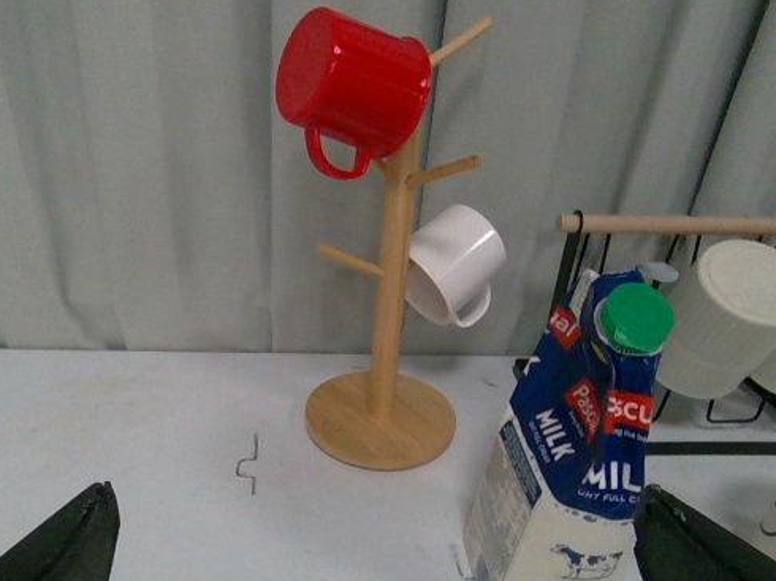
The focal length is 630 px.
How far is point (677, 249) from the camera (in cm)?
52.9
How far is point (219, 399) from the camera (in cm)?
56.3
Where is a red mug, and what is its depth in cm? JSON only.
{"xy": [350, 81], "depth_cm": 34.2}
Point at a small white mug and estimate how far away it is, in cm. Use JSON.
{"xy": [456, 252], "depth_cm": 45.5}
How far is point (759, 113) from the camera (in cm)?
46.7
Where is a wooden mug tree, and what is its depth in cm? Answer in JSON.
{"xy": [379, 418], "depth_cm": 51.6}
